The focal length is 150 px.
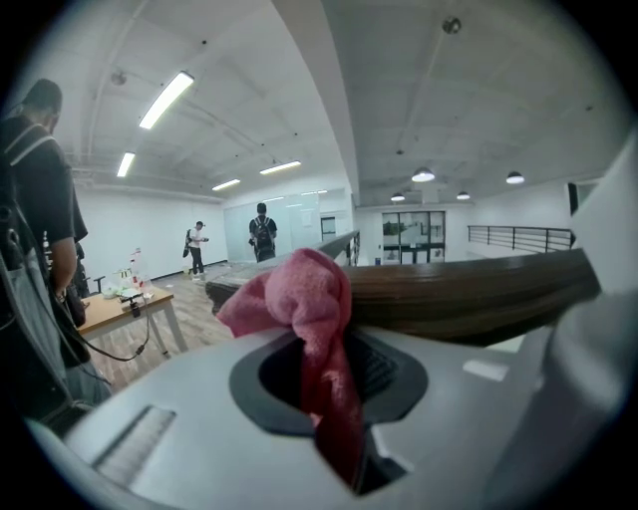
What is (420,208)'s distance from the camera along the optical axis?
640.6 cm

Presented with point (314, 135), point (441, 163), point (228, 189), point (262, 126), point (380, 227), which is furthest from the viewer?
point (380, 227)

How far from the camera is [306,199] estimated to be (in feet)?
15.364

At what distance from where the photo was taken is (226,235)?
5.599m

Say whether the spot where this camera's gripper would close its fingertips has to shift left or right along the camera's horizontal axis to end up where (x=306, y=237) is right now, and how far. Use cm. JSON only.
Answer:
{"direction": "left", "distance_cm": 42.9}

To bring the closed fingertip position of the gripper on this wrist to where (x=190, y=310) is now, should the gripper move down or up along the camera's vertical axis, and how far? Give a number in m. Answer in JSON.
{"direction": "down", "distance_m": 1.020}

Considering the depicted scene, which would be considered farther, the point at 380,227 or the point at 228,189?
the point at 380,227

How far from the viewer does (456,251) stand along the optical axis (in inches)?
240.83

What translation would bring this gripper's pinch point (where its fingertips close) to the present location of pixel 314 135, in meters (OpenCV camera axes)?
(-0.141, -2.944, 3.288)

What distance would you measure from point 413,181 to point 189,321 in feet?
25.226

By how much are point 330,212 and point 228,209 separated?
4549 millimetres

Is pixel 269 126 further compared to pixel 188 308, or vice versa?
pixel 269 126

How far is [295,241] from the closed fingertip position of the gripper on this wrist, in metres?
4.838

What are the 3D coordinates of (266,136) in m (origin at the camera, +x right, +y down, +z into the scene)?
(-1.366, -2.817, 3.230)

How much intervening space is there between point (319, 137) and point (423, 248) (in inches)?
275.57

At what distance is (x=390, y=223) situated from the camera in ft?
23.243

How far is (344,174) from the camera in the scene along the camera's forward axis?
176.38 inches

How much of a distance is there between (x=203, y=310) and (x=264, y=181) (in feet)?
14.975

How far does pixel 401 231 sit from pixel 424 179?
453.2 centimetres

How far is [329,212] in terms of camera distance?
711.8 centimetres

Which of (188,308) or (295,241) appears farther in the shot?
(295,241)

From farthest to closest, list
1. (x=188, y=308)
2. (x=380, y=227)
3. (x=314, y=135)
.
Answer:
(x=380, y=227) → (x=314, y=135) → (x=188, y=308)

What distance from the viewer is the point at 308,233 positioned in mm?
4741

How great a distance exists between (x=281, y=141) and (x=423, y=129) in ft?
12.391

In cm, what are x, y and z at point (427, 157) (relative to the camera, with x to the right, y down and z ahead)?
(367.1, -300.8, 399.6)

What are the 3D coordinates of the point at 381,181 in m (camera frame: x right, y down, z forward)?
(2.825, -2.938, 6.245)

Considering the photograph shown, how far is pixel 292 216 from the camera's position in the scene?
482.9cm
